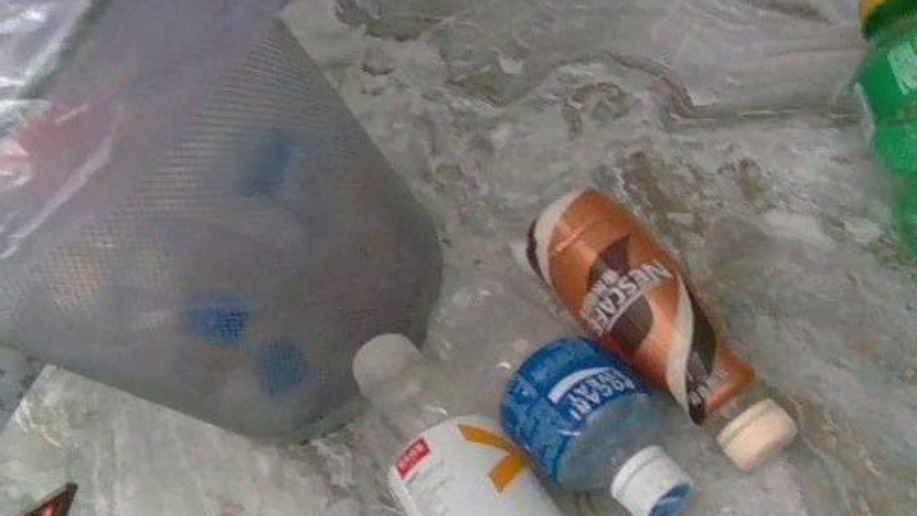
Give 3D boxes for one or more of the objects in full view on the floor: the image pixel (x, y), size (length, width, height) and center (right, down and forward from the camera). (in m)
1. brown Nescafe bottle: [601, 264], [0.153, 0.054, 0.066], [0.101, 0.037, 0.365] m

